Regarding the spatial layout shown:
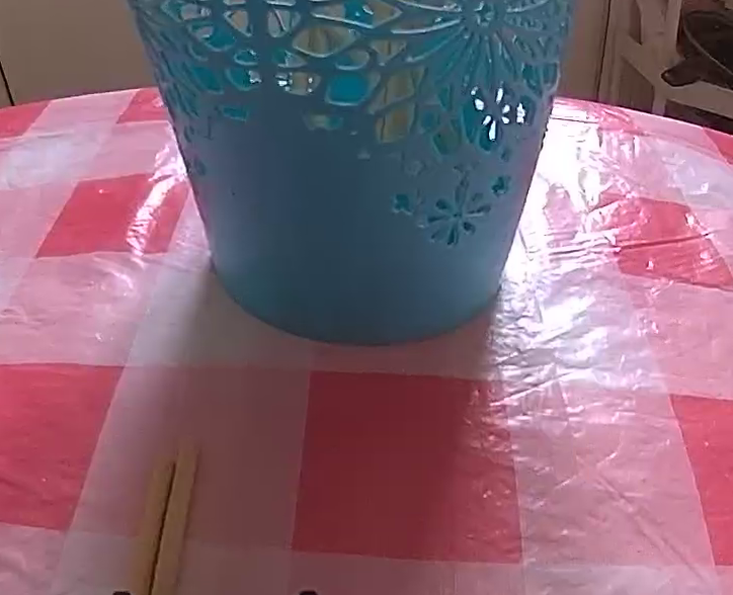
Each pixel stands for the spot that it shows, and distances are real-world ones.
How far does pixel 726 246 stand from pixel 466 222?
0.156m

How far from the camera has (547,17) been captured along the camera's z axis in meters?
0.131

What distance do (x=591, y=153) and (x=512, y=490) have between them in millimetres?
200

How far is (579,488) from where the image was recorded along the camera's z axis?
14.8 centimetres

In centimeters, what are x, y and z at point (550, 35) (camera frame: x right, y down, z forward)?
(4.6, -6.4, 13.7)

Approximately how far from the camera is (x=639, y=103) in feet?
2.912

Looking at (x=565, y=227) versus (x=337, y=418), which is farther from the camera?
(x=565, y=227)

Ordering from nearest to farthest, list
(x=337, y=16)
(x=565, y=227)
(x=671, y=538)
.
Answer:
(x=337, y=16)
(x=671, y=538)
(x=565, y=227)

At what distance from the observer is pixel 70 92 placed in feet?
3.533

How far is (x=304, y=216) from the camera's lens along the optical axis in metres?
0.151

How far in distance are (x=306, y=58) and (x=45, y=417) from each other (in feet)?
0.388

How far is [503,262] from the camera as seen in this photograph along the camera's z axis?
19.2 cm

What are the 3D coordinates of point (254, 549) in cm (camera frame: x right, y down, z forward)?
(-2.4, 5.6, 12.9)

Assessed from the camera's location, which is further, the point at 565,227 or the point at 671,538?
the point at 565,227

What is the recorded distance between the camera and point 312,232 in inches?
6.08

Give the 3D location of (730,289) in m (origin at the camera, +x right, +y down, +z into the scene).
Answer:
(0.145, -0.013, 0.218)

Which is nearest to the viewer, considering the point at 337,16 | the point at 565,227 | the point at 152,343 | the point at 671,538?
the point at 337,16

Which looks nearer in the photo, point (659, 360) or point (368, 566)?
point (368, 566)

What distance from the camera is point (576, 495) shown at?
14.6 centimetres

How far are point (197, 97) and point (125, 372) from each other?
0.271 ft

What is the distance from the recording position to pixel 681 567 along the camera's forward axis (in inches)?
5.15

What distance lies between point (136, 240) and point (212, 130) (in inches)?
3.62

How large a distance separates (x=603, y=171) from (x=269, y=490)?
22.0 centimetres
